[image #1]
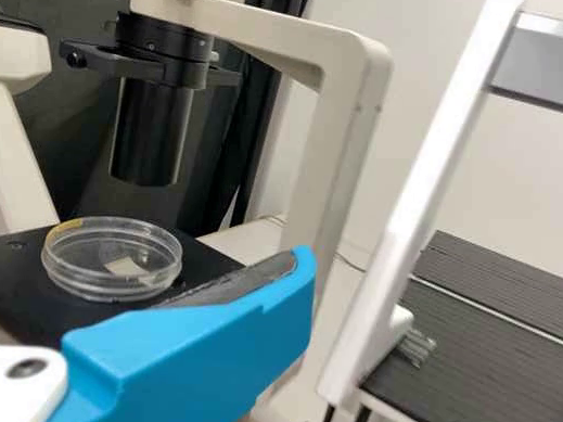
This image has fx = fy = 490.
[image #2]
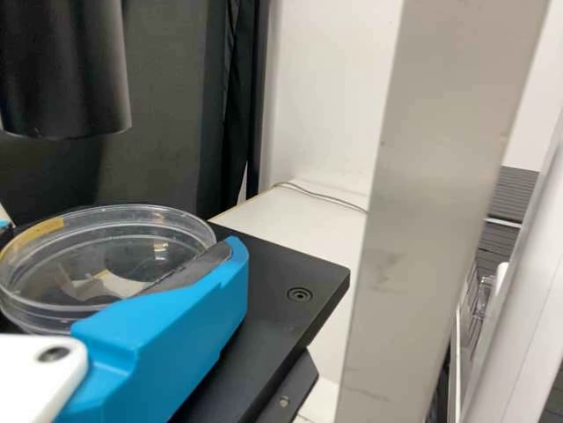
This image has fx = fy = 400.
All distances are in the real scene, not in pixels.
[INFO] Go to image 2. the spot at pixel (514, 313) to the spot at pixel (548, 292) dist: 1.4cm.
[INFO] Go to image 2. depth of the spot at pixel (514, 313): 14.0cm.
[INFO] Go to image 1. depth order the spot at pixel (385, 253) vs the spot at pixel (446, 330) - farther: The spot at pixel (446, 330).
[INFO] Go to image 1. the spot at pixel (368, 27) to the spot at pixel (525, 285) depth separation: 43.9cm.
